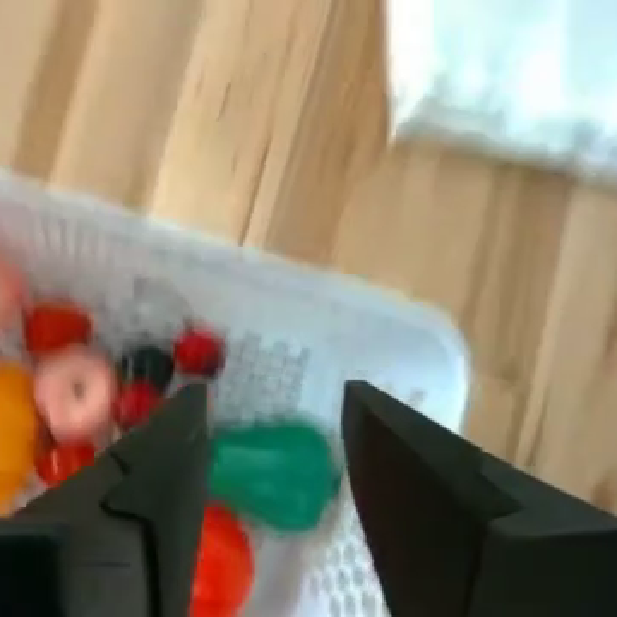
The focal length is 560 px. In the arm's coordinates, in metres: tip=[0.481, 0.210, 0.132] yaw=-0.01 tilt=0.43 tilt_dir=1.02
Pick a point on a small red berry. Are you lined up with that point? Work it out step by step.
Small red berry: pixel (199, 345)
Spot straight below the gripper: (191, 362)
Offset right in the picture: about 0.003 m
Offset up in the picture: about 0.007 m
Picture right, in the arm's axes = (cos(yaw), sin(yaw)) = (cos(-0.01), sin(-0.01)) = (1.000, -0.010)
Picture up, in the arm's axes = (-sin(yaw), cos(yaw)) = (0.010, 1.000)
Move = offset right * picture right + offset up * picture up = 0.003 * (1.000, -0.010) + 0.007 * (0.010, 1.000) = (0.003, 0.007) m
Target = tip + move = (0.481, 0.210) + (0.003, 0.007) = (0.484, 0.217) m
Length of the move = sqrt(0.003^2 + 0.007^2) = 0.008 m
Lined up (within 0.02 m)? 0.008 < 0.02, so yes
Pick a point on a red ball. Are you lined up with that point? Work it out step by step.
Red ball: pixel (141, 395)
Spot straight below the gripper: (191, 362)
Offset right in the picture: about -0.022 m
Offset up in the picture: about -0.012 m
Picture right, in the arm's axes = (cos(yaw), sin(yaw)) = (cos(-0.01), sin(-0.01)) = (1.000, -0.010)
Picture up, in the arm's axes = (-sin(yaw), cos(yaw)) = (0.010, 1.000)
Move = offset right * picture right + offset up * picture up = -0.022 * (1.000, -0.010) + (-0.012) * (0.010, 1.000) = (-0.022, -0.012) m
Target = tip + move = (0.481, 0.210) + (-0.022, -0.012) = (0.459, 0.198) m
Length of the move = sqrt((-0.022)^2 + (-0.012)^2) = 0.025 m
Lined up (within 0.02 m)? 0.025 >= 0.02, so no
